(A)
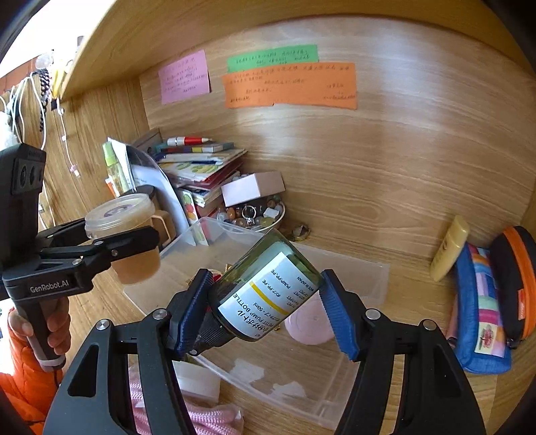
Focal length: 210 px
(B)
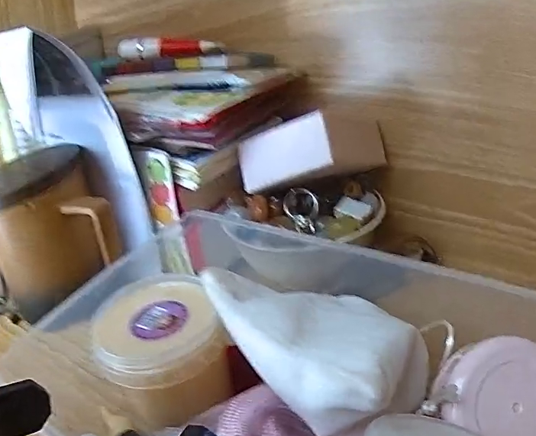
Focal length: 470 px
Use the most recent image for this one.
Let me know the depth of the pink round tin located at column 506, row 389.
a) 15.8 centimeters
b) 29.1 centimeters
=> a)
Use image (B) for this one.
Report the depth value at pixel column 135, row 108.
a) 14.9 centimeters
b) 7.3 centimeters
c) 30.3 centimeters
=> c)
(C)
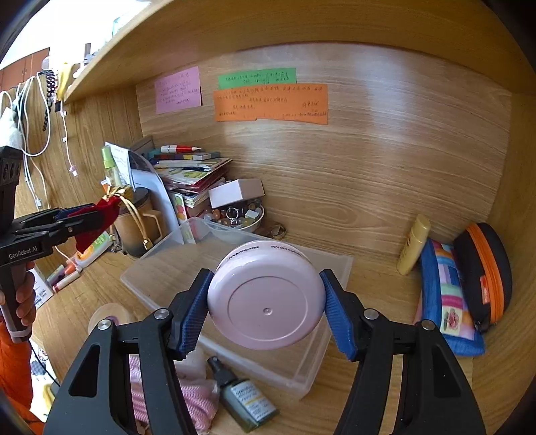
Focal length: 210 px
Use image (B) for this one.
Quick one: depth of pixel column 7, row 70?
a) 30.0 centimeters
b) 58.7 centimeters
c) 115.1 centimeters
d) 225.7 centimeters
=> a)
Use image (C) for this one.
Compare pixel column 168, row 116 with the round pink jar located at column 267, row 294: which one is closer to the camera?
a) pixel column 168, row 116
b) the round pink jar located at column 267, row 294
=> b)
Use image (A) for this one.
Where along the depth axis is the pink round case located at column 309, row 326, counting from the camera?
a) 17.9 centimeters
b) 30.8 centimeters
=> a)
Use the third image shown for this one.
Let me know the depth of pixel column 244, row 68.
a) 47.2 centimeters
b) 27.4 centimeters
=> b)
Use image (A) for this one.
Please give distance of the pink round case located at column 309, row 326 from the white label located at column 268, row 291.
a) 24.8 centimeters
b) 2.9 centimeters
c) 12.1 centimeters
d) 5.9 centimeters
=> c)
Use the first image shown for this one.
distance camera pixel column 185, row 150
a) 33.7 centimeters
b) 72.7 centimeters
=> a)
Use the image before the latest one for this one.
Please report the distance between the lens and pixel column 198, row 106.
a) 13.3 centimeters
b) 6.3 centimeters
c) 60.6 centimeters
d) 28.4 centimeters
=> d)
